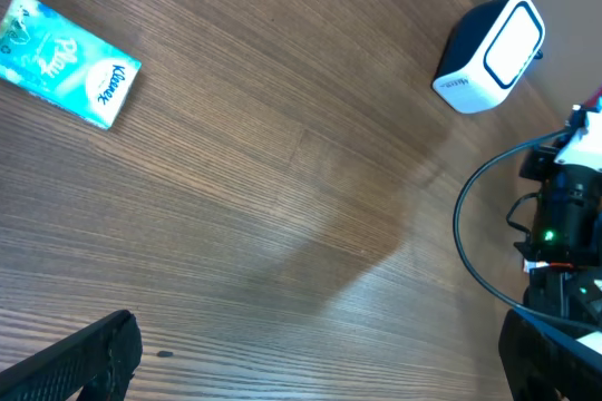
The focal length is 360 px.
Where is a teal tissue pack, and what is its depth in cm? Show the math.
Pixel: (44, 54)
Opposite edges: (42, 97), (77, 26)
Apparent size = √((77 - 42)² + (97 - 26)²) = 79 px
Real size ≈ 5.0 cm
Distance from the camera = focal length · real size / apparent size = 360 · 5.0 / 79 = 22.8 cm
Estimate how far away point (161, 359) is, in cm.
31.0
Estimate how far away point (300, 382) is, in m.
0.402
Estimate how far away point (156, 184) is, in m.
0.291
